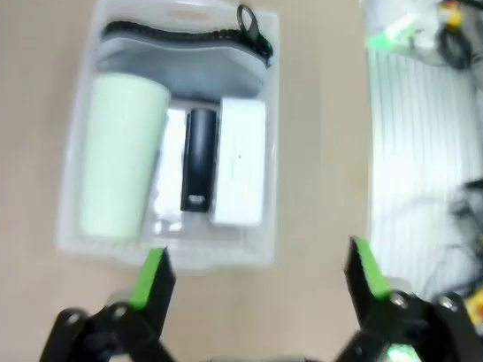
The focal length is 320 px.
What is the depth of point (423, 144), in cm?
61.4
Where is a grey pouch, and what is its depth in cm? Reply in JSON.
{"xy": [186, 70], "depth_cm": 33.6}
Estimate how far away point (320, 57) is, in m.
0.445
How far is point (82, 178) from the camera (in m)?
0.304
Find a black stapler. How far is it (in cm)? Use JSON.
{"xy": [200, 159], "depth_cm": 34.2}
